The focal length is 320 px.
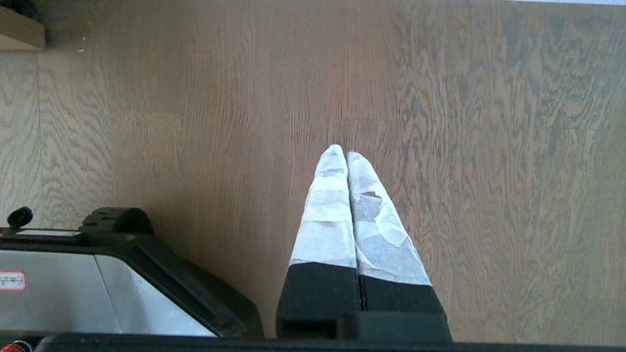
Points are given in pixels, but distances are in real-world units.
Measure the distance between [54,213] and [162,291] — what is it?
0.346 metres

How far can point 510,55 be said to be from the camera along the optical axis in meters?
0.529

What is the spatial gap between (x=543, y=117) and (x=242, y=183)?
539 millimetres

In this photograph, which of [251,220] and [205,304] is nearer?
[205,304]

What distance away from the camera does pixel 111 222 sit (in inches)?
17.98

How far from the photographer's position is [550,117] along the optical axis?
54.3cm

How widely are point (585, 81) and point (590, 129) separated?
0.085 m

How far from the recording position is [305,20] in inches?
20.76

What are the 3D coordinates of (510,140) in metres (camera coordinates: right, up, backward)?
(0.346, 0.066, -0.546)

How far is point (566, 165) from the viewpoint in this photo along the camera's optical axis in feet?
1.817

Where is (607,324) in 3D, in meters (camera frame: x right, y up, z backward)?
(0.556, -0.277, -0.587)

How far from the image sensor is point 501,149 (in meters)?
0.548

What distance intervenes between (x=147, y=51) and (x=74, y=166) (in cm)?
24.3

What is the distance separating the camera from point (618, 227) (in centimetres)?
56.9

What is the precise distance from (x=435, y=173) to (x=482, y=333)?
32.1cm

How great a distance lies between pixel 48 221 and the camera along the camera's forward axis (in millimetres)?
567

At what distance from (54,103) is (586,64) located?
0.921m

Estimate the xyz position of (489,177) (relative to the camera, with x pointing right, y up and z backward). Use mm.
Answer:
(314, 0, -554)

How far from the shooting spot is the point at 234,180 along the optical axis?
1.819ft

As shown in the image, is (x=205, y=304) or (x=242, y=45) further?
(x=242, y=45)
